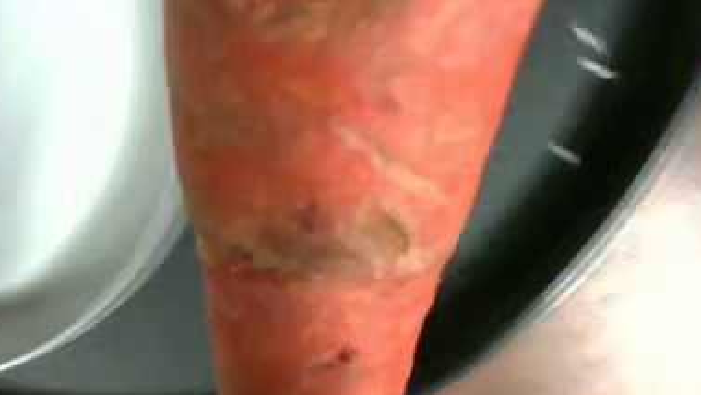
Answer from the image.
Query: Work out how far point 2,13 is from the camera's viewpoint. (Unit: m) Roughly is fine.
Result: Depth: 0.16 meters.
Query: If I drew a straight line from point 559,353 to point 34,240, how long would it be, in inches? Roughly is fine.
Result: roughly 7 inches
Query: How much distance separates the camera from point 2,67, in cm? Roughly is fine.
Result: Somewhere near 16 centimeters.
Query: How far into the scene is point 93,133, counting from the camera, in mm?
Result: I'd say 169 millimeters.
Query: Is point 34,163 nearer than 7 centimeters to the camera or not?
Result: No
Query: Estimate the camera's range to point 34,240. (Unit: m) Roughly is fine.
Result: Point 34,240 sits about 0.17 meters away.
